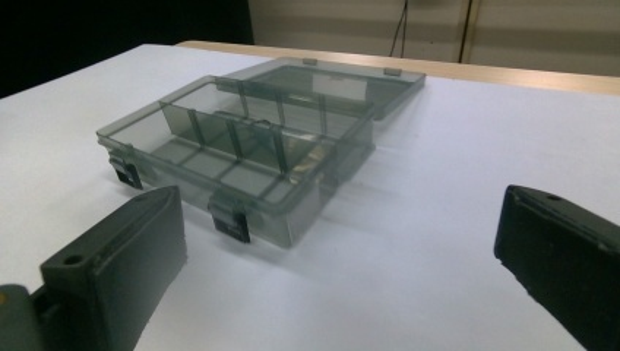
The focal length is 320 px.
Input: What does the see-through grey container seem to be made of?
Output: Translucent plastic
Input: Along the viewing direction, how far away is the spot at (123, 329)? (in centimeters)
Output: around 6.2 cm
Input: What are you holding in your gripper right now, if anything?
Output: Nothing
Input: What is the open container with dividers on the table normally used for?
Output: Sorting and storing small items
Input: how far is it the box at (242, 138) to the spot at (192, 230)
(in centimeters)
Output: around 8.5 cm
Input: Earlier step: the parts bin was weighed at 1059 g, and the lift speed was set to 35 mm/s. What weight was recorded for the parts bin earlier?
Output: The parts bin was recorded as weighing 1059 g.
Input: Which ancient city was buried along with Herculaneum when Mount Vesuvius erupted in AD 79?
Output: Pompeii was buried along with Herculaneum in that eruption.
